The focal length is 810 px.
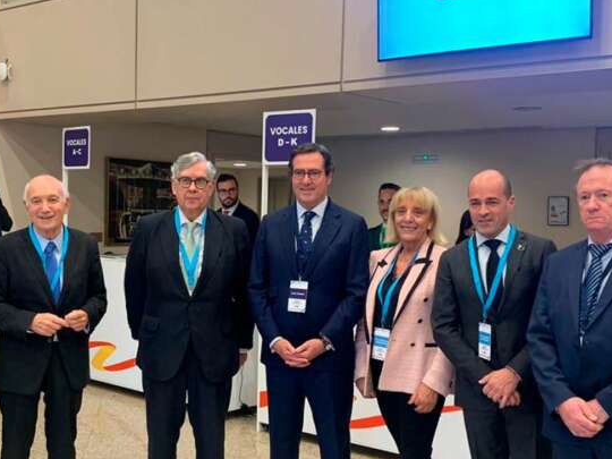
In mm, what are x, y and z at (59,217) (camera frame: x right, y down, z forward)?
(-1051, -54, 3398)

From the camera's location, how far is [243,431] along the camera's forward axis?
5519 millimetres

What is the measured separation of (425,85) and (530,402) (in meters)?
2.92

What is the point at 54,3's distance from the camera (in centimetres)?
725

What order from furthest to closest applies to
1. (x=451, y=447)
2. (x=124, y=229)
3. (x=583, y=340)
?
(x=124, y=229), (x=451, y=447), (x=583, y=340)

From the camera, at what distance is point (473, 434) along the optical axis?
10.2ft

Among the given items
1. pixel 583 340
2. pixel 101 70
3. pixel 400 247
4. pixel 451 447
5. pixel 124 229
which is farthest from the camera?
pixel 124 229

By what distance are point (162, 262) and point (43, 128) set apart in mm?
5109

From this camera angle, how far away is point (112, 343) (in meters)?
6.57

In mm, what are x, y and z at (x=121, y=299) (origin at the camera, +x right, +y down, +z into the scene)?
(-1498, 571, 6501)

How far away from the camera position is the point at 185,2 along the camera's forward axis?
21.3 ft

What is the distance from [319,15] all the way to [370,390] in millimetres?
3286

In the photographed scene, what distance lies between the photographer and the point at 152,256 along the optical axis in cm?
350

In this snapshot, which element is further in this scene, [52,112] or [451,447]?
[52,112]

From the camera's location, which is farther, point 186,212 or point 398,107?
point 398,107

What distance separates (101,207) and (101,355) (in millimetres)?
2071

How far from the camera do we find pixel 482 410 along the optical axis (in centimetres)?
306

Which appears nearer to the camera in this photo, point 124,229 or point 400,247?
point 400,247

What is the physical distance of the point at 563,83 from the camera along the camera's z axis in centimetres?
530

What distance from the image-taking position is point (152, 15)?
21.9 ft

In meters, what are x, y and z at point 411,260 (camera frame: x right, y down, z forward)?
(0.43, 0.13, 3.40)

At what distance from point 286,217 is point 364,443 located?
2181mm

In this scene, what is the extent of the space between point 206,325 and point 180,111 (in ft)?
12.5
